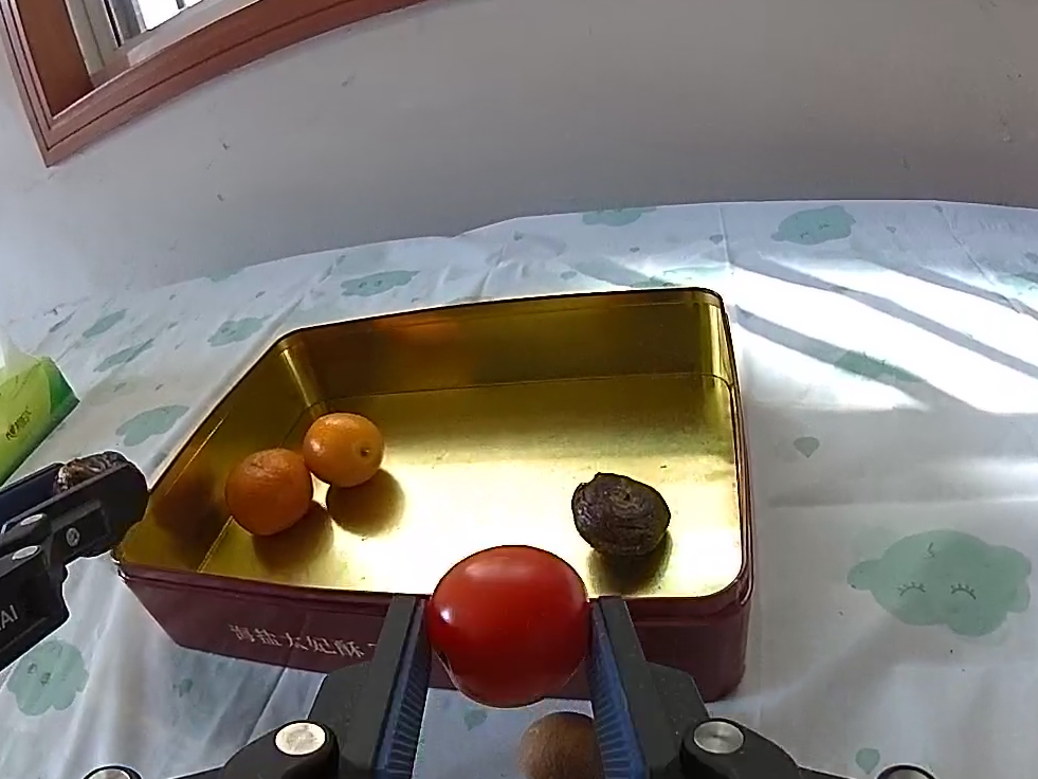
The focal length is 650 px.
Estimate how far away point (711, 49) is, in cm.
49.4
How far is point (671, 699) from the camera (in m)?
0.088
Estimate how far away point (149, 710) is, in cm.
22.1
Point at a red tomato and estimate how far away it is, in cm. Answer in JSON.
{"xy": [507, 615], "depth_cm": 10.9}
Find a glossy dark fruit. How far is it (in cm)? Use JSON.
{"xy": [618, 514], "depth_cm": 22.5}
